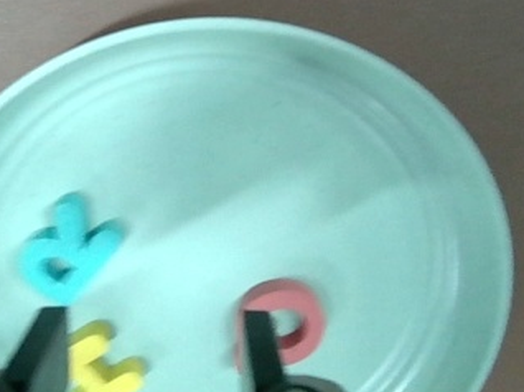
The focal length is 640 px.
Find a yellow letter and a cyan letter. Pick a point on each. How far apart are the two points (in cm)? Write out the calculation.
Yellow letter: at (99, 371), depth ≈ 23.3 cm
Cyan letter: at (70, 247), depth ≈ 21.5 cm
Difference across the image ≈ 4.9 cm
Depth difference = 23.3 − 21.5 = 1.8 cm
Distance = √(difference across the image² + depth difference²) = √(4.9² + 1.8²) = 5.2 cm
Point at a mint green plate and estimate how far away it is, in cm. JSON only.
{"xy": [206, 134], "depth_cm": 21.2}
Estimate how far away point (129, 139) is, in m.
0.211
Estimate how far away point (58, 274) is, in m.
0.221
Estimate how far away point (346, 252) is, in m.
0.228
